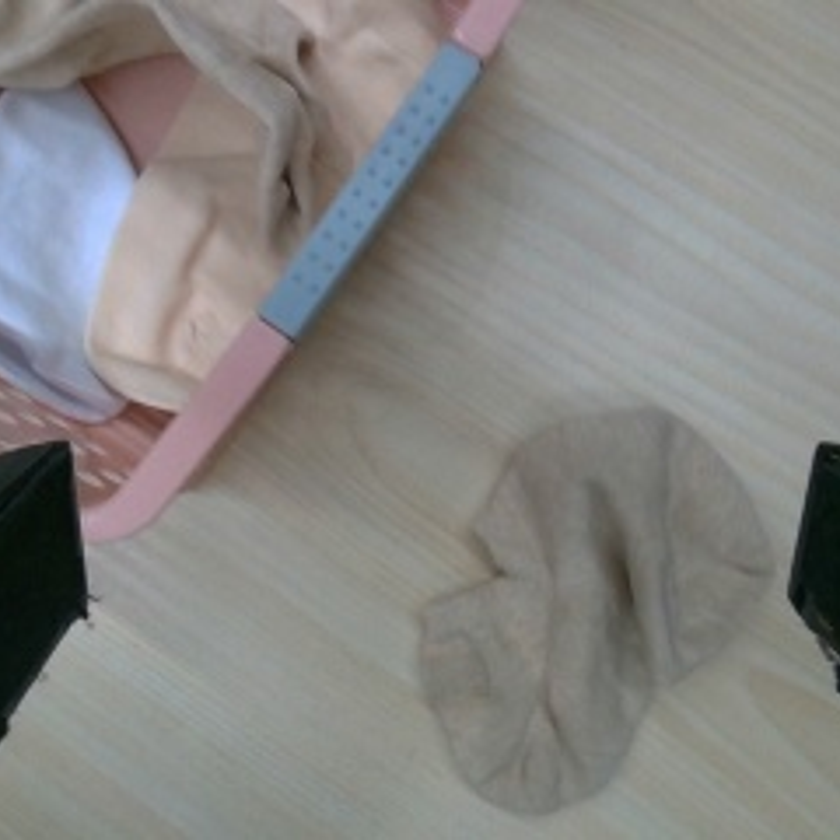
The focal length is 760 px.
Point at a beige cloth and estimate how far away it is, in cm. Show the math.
Pixel: (621, 530)
Edge pixels: (452, 745), (708, 445)
Apparent size = sqrt((708 - 452)**2 + (745 - 445)**2) = 394 px
True size ~ 12.8 cm
Depth = focal length * true size / apparent size = 760 * 12.8 / 394 = 24.7 cm
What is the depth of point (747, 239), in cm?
25.3
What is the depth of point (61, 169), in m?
0.249
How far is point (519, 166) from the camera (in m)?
0.258
